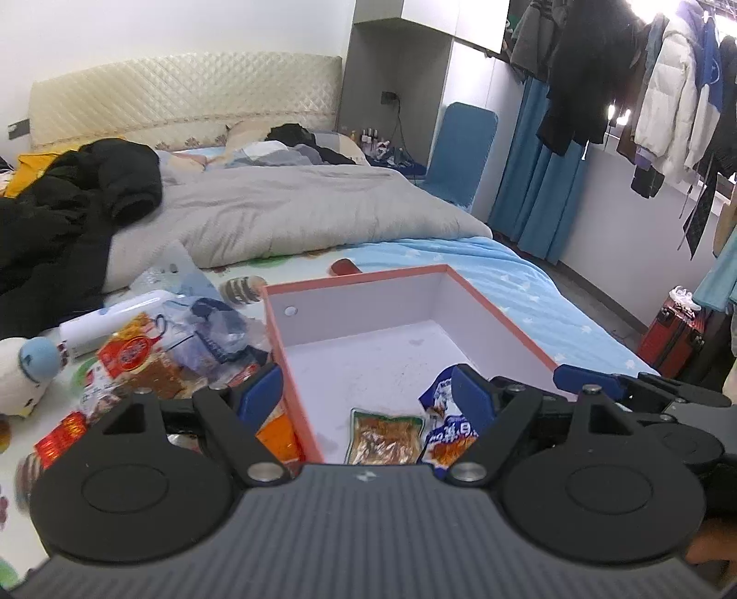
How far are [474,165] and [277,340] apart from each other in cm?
162.9

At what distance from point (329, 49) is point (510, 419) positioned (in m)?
2.24

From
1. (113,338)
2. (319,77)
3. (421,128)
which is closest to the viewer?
(113,338)

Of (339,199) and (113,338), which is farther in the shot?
(339,199)

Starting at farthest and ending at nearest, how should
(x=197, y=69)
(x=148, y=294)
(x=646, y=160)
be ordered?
(x=197, y=69), (x=646, y=160), (x=148, y=294)

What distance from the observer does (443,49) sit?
1572mm

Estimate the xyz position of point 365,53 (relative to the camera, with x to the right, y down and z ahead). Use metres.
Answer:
(-0.019, -1.453, 1.762)

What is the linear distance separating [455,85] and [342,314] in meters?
1.76

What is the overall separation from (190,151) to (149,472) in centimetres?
184.6

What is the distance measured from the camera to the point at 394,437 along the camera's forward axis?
0.41m

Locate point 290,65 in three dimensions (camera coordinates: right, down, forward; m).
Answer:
(-0.438, -1.265, 1.613)

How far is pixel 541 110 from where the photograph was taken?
1920 mm

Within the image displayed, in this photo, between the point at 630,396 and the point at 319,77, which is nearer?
the point at 630,396

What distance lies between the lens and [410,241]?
0.89 m

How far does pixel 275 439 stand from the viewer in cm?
34.7

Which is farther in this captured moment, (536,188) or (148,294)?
(536,188)

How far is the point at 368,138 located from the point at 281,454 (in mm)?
2106

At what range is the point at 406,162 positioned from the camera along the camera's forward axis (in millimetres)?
1999

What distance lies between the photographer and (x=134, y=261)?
0.56m

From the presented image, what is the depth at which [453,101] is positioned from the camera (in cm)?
176.0

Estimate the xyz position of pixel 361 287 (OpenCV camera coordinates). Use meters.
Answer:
(-0.011, -0.004, 0.530)

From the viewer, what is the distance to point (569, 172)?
74.45 inches

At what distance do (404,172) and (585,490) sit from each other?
79.97 inches
